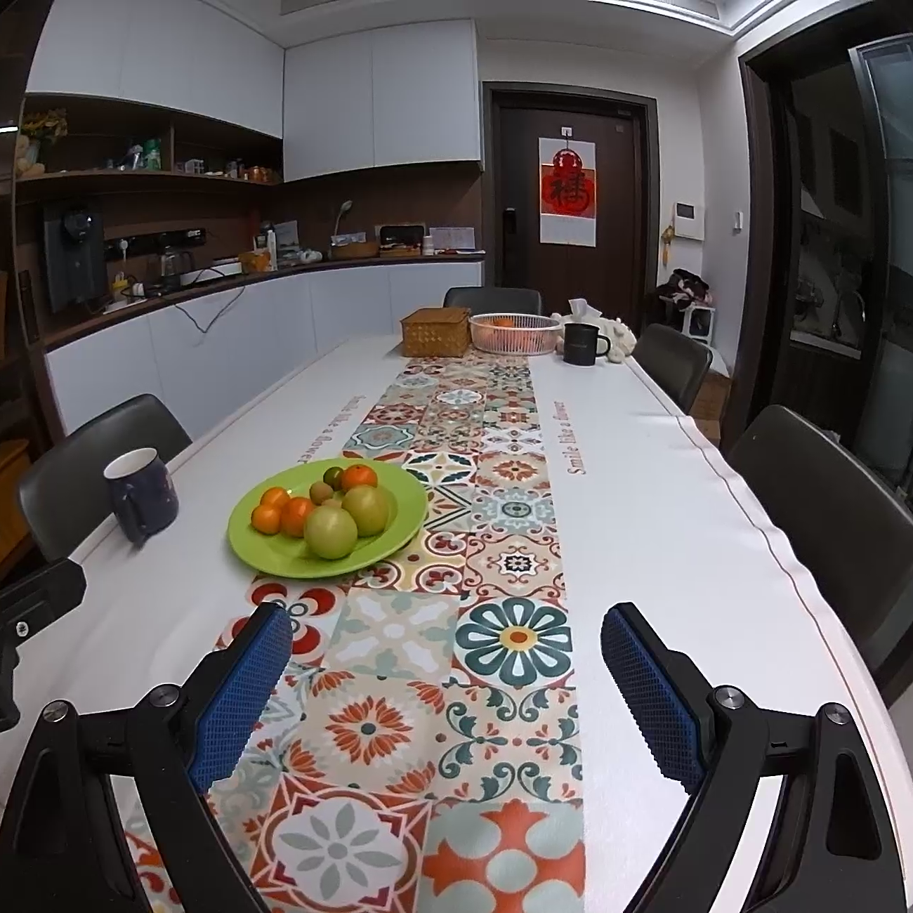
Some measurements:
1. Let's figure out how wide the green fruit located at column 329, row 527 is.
I'd say 1.9 in.
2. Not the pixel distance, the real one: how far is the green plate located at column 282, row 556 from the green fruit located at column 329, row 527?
Straight line: 2.6 in.
